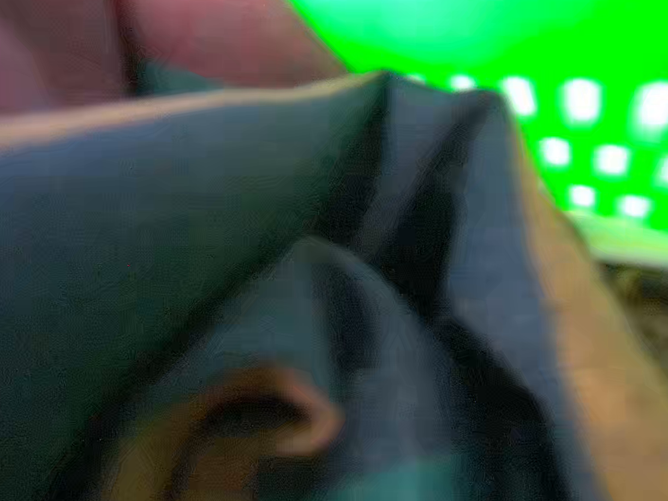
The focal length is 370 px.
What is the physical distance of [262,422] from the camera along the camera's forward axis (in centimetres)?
6.3

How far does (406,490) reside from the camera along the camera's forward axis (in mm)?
57

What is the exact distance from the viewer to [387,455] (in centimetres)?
5.9

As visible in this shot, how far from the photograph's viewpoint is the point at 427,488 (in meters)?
0.057

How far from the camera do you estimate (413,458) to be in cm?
5.8

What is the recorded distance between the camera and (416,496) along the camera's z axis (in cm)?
5.6
